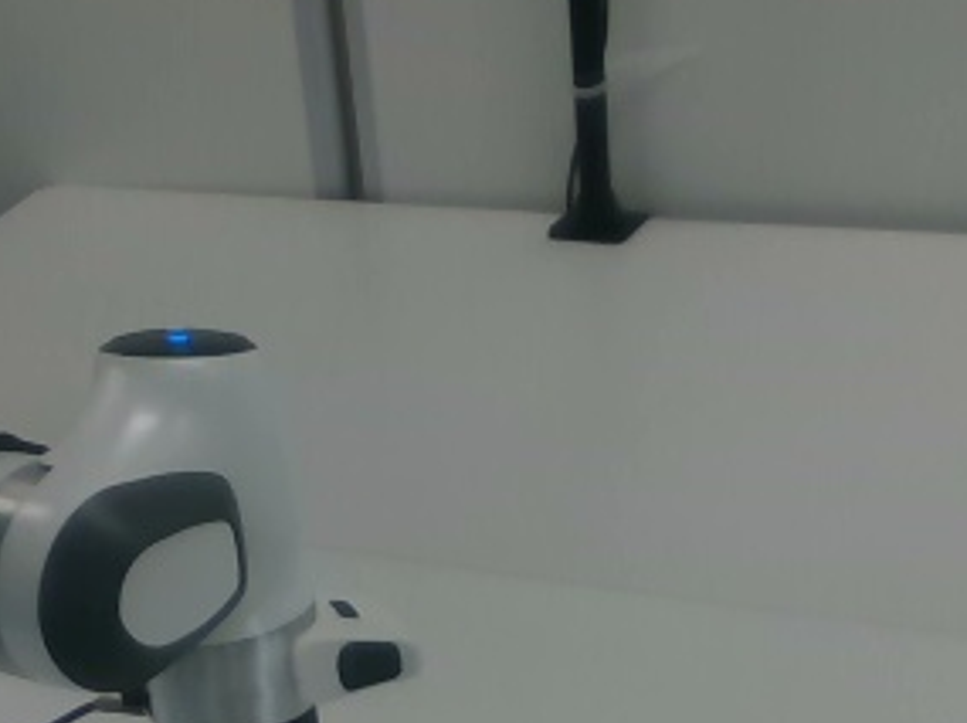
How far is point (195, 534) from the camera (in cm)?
84.9
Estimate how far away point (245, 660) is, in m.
0.921
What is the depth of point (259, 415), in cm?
89.2
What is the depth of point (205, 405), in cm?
87.1
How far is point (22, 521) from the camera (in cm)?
82.9
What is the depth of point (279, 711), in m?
0.937
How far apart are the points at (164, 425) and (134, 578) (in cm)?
7.3
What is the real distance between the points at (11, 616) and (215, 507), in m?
0.098
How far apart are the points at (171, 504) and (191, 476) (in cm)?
2.3
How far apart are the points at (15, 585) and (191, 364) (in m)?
0.124
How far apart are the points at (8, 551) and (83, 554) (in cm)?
3.2
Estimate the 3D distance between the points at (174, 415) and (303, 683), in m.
0.146
